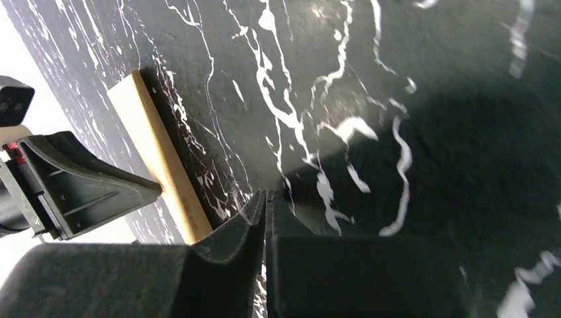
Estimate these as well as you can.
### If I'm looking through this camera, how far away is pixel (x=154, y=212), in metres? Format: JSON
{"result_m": 0.411}

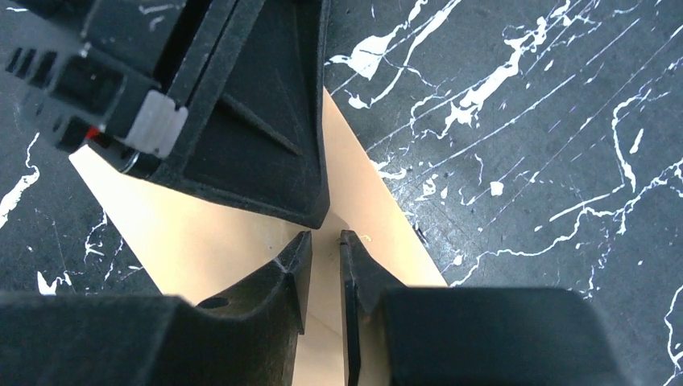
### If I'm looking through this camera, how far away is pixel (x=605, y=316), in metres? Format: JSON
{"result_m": 0.159}

